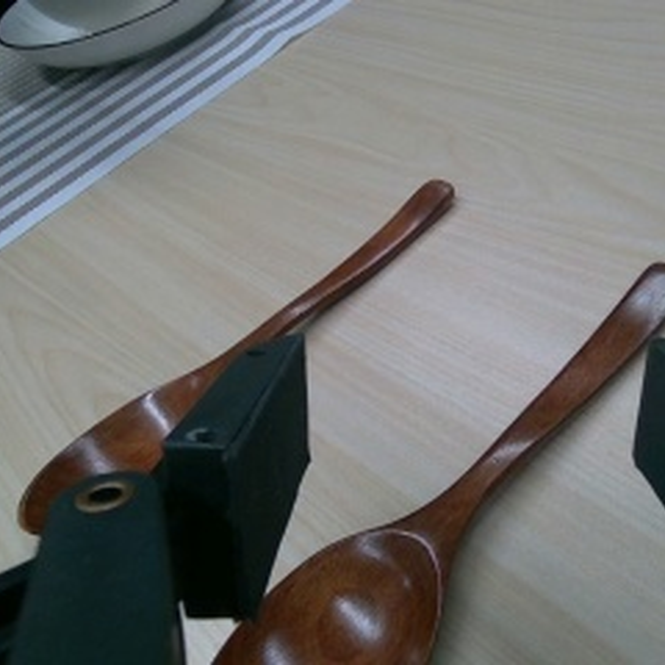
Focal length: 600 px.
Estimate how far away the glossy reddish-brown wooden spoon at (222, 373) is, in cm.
20.0
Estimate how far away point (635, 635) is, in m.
0.136
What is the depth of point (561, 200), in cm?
23.4
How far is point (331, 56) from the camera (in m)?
0.357
